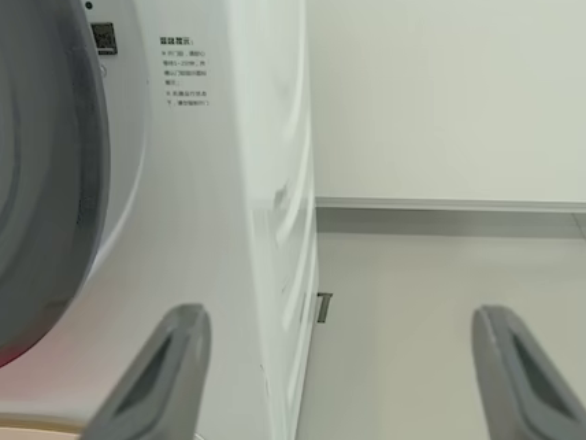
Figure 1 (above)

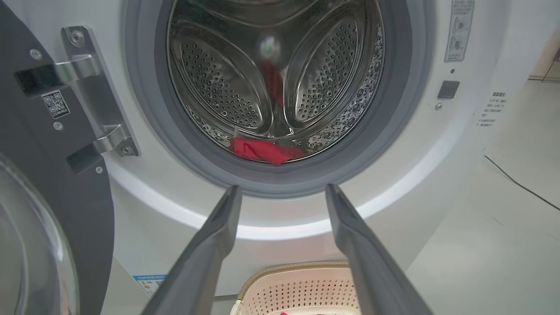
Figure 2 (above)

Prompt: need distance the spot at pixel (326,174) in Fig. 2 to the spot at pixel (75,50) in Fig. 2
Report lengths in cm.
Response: 30 centimetres

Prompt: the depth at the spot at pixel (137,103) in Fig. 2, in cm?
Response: 23 centimetres

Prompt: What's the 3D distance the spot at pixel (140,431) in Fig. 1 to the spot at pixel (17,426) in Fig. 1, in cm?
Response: 54 centimetres

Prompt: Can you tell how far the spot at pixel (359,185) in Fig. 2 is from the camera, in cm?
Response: 33 centimetres

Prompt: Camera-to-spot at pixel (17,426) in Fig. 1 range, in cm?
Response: 56 centimetres

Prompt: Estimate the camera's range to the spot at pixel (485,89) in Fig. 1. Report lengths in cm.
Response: 103 centimetres

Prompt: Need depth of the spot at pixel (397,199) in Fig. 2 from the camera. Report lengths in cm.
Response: 33 centimetres

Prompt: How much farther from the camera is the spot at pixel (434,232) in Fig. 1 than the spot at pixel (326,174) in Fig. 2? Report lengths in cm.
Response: 90 centimetres

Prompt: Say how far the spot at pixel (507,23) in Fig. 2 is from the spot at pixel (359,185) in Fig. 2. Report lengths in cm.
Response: 24 centimetres

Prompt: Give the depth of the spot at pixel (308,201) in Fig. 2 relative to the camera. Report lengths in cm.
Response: 34 centimetres

